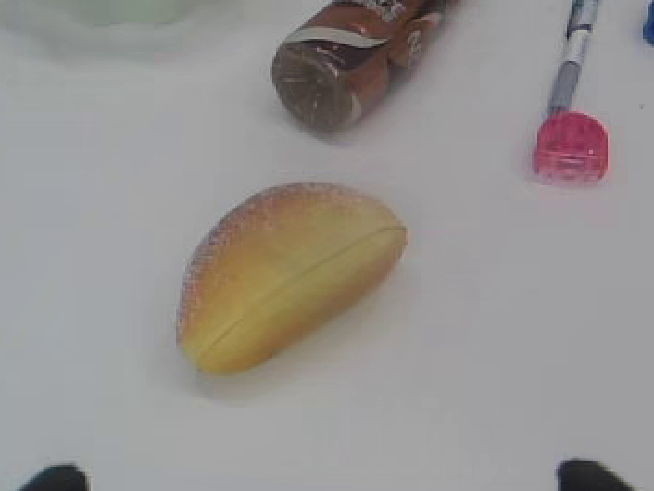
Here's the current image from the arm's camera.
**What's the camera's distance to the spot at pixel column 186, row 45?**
Its depth is about 58.0 cm.

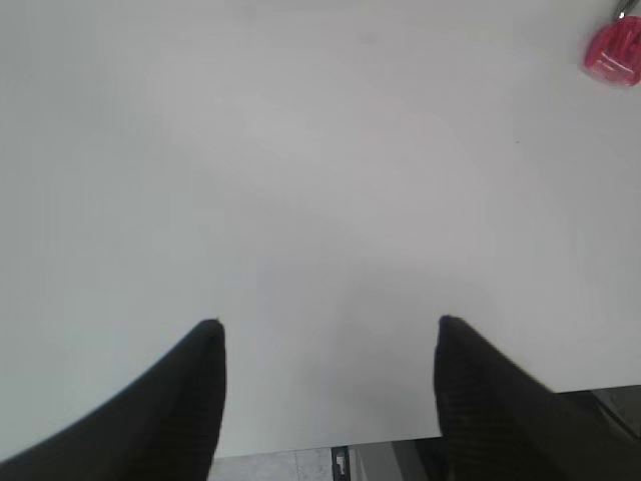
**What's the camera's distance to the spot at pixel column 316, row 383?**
Its depth is about 36.3 cm.

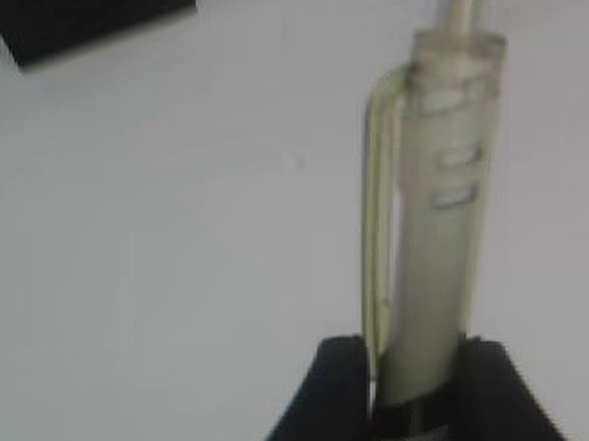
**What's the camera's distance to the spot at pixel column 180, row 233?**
Its depth is about 31.5 cm.

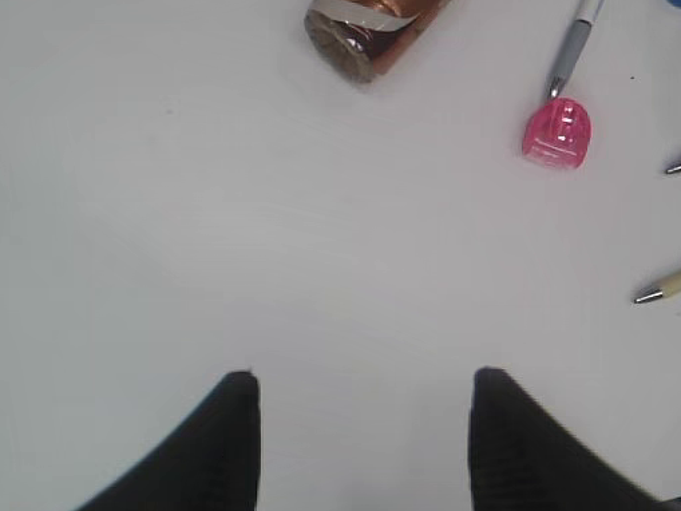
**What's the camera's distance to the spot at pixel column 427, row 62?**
Its depth is about 41.2 cm.

